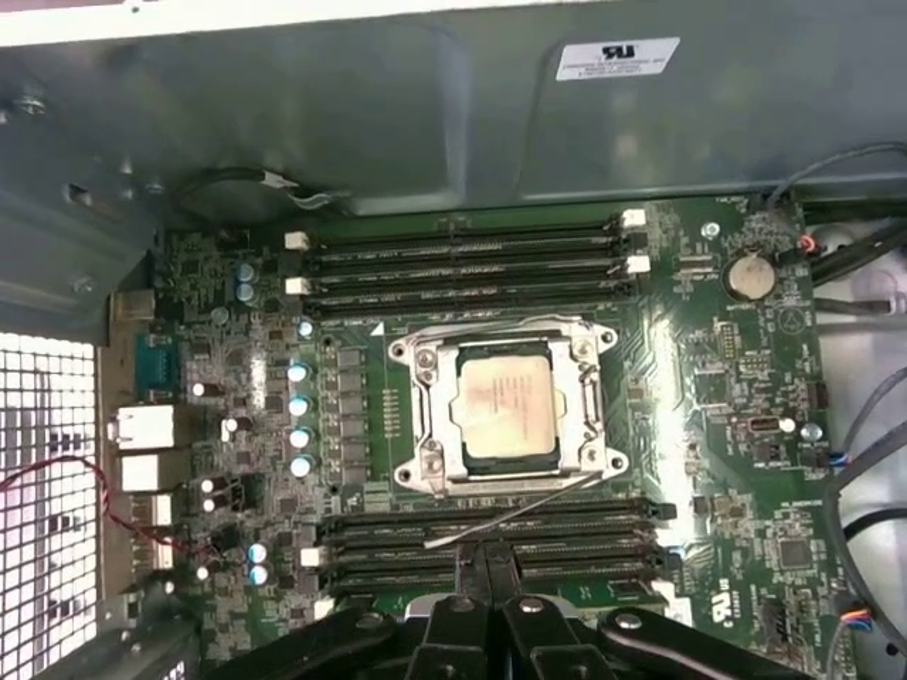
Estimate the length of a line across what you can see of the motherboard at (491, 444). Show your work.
Real size ≈ 28.4 cm
Endpoints: (188, 456), (826, 432)
Size in the image = √((826 − 188)² + (456 − 432)²) = 638 px
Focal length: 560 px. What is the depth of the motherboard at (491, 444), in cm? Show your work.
Depth = focal length × real size / size in the image = 560 × 28.4 / 638 = 24.9 cm
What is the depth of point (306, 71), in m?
0.147
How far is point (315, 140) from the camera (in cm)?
19.0
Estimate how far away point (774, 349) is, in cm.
25.2
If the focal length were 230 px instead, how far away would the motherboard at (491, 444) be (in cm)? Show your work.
Depth = focal length × real size / size in the image = 230 × 28.4 / 638 = 10.2 cm
